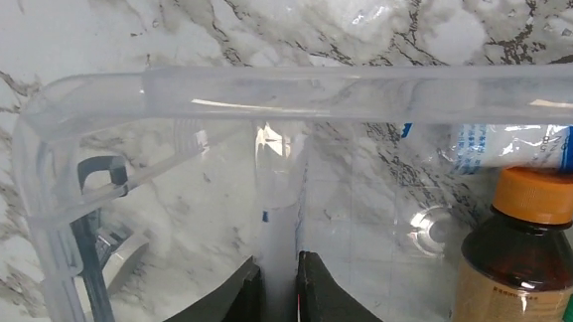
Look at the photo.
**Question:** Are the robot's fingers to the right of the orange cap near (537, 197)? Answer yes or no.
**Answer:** no

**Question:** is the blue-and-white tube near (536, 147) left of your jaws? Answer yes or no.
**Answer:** no

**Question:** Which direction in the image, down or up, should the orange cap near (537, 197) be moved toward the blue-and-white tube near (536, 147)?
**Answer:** up

